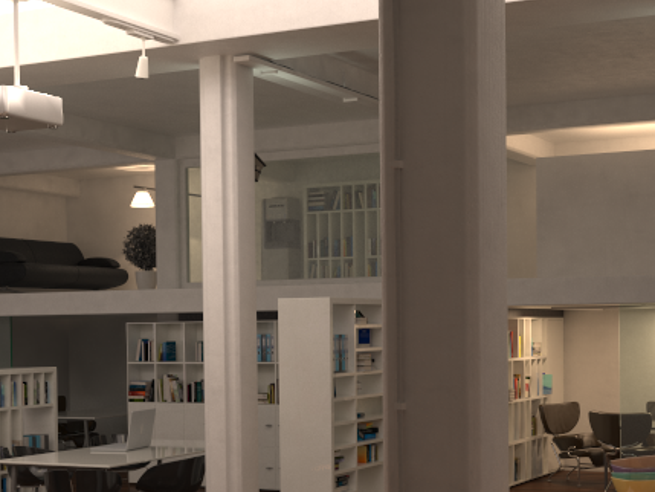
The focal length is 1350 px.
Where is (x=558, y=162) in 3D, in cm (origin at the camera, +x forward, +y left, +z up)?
(1884, -316, 113)

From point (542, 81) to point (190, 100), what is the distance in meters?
4.47

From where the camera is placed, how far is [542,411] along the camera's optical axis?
2025 cm

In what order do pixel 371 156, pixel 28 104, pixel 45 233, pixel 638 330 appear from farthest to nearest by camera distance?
pixel 45 233
pixel 371 156
pixel 638 330
pixel 28 104

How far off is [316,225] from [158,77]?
4690mm

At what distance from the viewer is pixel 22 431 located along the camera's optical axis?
17.2 m

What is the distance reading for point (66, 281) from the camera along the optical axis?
2412 cm

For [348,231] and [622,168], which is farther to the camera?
[348,231]

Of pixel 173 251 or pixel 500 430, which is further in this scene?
pixel 173 251

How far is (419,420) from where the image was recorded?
5.29 m

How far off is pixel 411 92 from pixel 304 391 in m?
9.41

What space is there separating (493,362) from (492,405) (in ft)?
0.56

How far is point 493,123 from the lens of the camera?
17.9ft

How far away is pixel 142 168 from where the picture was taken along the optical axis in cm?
2494

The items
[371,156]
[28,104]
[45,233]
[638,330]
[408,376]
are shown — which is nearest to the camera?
[408,376]

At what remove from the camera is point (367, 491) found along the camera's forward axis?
1565cm

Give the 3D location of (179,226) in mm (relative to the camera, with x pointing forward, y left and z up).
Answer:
(20968, 2287, 286)

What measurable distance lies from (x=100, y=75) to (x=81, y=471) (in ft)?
13.3

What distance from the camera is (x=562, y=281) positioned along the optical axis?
56.5 feet

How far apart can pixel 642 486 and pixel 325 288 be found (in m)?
10.0

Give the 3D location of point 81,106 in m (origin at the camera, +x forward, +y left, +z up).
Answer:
(17.97, 3.23, 1.82)

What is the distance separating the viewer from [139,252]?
71.3ft

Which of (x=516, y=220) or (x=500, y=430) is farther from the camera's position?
(x=516, y=220)
